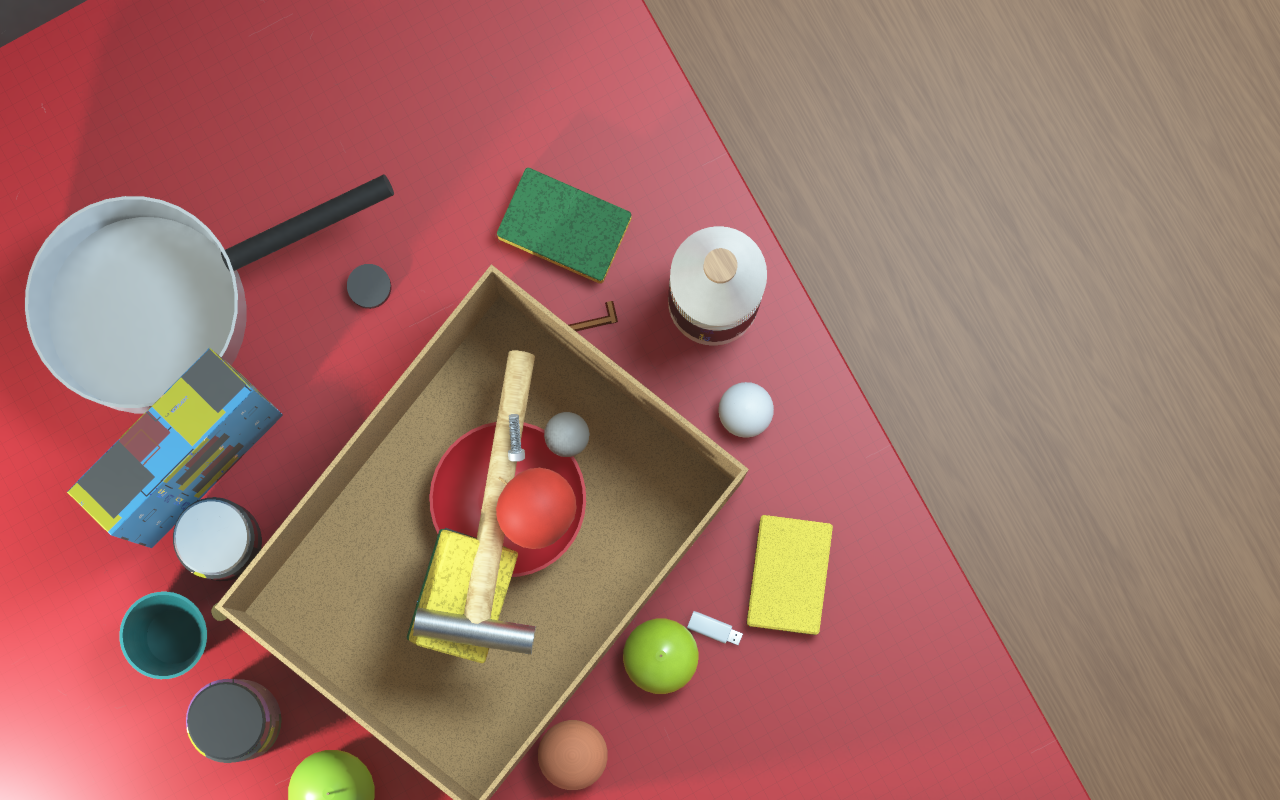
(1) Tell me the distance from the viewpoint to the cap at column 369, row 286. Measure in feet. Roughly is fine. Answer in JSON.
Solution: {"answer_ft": 12}
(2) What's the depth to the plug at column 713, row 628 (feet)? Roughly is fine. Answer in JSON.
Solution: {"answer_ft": 12}
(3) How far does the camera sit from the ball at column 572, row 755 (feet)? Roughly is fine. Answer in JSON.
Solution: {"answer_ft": 12}
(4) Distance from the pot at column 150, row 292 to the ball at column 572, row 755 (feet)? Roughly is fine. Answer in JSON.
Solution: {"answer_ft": 2}
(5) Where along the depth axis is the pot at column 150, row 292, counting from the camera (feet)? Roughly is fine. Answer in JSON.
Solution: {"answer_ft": 13}
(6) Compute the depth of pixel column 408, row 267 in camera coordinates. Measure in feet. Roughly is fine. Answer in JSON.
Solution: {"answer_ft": 13}
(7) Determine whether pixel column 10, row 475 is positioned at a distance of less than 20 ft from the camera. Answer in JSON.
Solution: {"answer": true}
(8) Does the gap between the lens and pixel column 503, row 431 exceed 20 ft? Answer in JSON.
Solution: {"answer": false}
